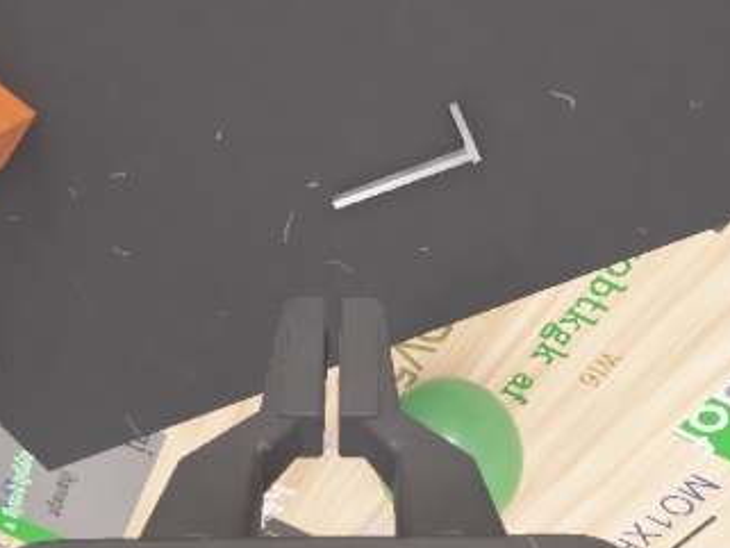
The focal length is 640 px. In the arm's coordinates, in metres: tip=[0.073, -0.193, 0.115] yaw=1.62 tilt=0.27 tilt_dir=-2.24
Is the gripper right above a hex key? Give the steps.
Hex key: at (424, 169)
Going straight down, the gripper lands at: (386, 179)
Gap right in the picture ≈ 0.010 m
Gap up in the picture ≈ 0.005 m
Picture right, in the arm's axes = (cos(yaw), sin(yaw)) = (cos(1.62), sin(1.62)) = (-0.049, 0.999)
Picture up, in the arm's axes = (-sin(yaw), cos(yaw)) = (-0.999, -0.049)
Move = gap right × picture right + gap up × picture up = 0.010 × (-0.049, 0.999) + 0.005 × (-0.999, -0.049) = (-0.005, 0.010) m
Goal = tip + move = (0.073, -0.193) + (-0.005, 0.010) = (0.068, -0.183) m
Distance to move = √((-0.005)² + 0.010²) = 0.011 m
Lined up (within 0.02 m)? 0.011 < 0.02, so yes
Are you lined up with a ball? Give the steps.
Ball: at (471, 430)
Going straight down, the gripper lands at: (386, 179)
Gap right in the picture ≈ 0.029 m
Gap up in the picture ≈ -0.058 m
Picture right, in the arm's axes = (cos(yaw), sin(yaw)) = (cos(1.62), sin(1.62)) = (-0.049, 0.999)
Picture up, in the arm's axes = (-sin(yaw), cos(yaw)) = (-0.999, -0.049)
Move = gap right × picture right + gap up × picture up = 0.029 × (-0.049, 0.999) + (-0.058) × (-0.999, -0.049) = (0.057, 0.032) m
Goal = tip + move = (0.073, -0.193) + (0.057, 0.032) = (0.130, -0.161) m
Distance to move = √(0.057² + 0.032²) = 0.065 m
Lined up (within 0.02 m)? 0.065 ≥ 0.02, so no
